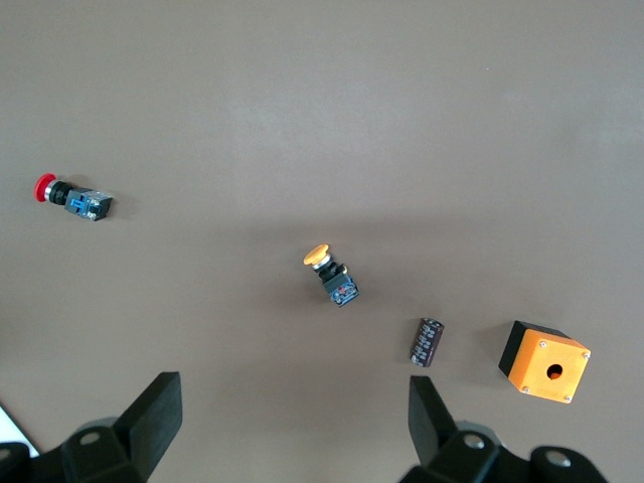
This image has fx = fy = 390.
| closer one (the orange box @ (544,362), the point at (58,417)) | orange box @ (544,362) |
| the point at (388,292) depth value (cm) | 54 |
| the point at (196,453) vs the point at (400,146) closest | point at (400,146) |
| the point at (177,234) z distance from camera (cm) | 52 |
| the point at (120,187) distance from viewpoint (cm) | 51 |
| camera depth of the point at (434,42) (cm) | 48 |
